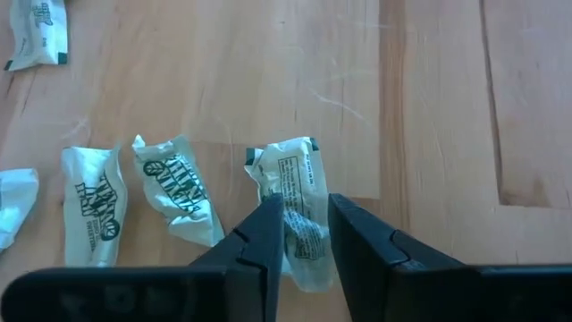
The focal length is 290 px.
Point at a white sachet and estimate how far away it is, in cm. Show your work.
Location: (165, 165)
Edge pixels: (157, 144), (196, 243)
Size in the image = √((196 - 157)² + (243 - 144)²) = 106 px
Real size ≈ 4.2 cm
Distance = focal length · real size / size in the image = 290 · 4.2 / 106 = 11.5 cm
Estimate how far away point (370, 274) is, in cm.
7.1
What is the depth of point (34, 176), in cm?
12.8
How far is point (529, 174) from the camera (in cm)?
10.9
